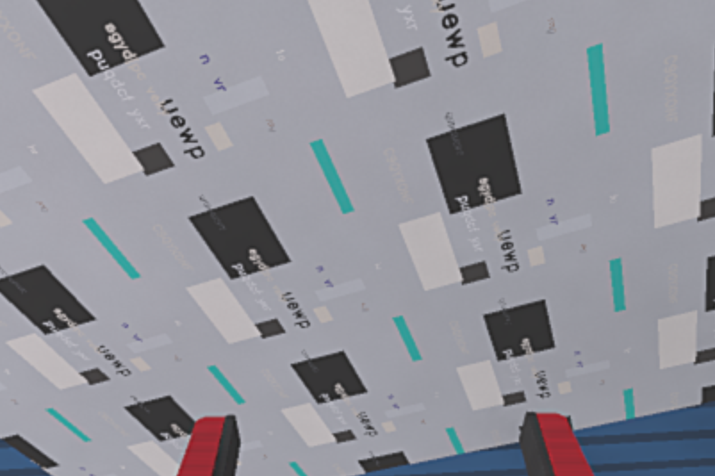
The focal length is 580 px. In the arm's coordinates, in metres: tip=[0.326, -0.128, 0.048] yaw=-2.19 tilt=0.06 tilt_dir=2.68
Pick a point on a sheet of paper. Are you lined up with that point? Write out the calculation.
Sheet of paper: at (361, 134)
Where the gripper would land: (371, 265)
Gap right in the image: about -0.002 m
Gap up in the image: about 0.039 m
Image right, in the arm's axes = (cos(yaw), sin(yaw)) = (cos(-2.19), sin(-2.19)) = (-0.580, -0.814)
Image up, in the arm's axes = (-sin(yaw), cos(yaw)) = (0.814, -0.580)
Move = gap right * image right + gap up * image up = -0.002 * (-0.580, -0.814) + 0.039 * (0.814, -0.580) = (0.033, -0.021) m
New position = tip + move = (0.326, -0.128) + (0.033, -0.021) = (0.359, -0.149) m
Length of the move = sqrt(0.033^2 + (-0.021)^2) = 0.039 m
Lined up (within 0.02 m)? 0.039 >= 0.02, so no
